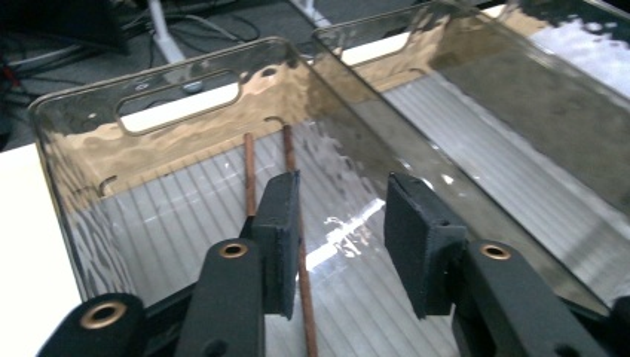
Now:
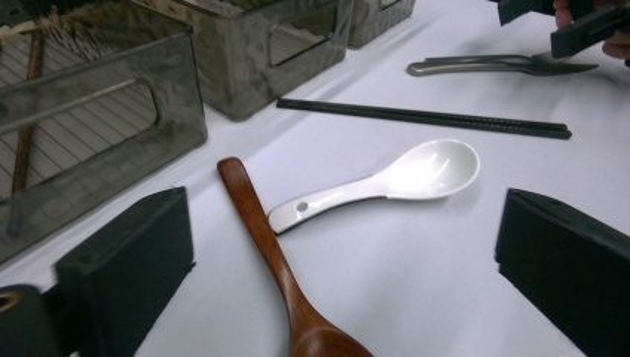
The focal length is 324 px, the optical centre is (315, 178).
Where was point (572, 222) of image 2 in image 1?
on the gripper
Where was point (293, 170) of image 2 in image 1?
out of view
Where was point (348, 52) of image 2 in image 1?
out of view
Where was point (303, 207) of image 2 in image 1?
out of view
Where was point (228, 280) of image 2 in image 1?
out of view
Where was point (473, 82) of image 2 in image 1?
out of view
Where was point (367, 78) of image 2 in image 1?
out of view
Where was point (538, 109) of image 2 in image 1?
out of view
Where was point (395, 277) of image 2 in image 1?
out of view
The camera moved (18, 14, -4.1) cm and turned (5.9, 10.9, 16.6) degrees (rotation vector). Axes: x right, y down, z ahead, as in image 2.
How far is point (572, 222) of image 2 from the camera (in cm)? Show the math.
In image 1: it moves with the camera, so can't triangulate
Depth ≈ 6.6 cm
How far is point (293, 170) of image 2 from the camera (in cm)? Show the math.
In image 1: out of view, so can't triangulate
Depth ≈ 21.2 cm
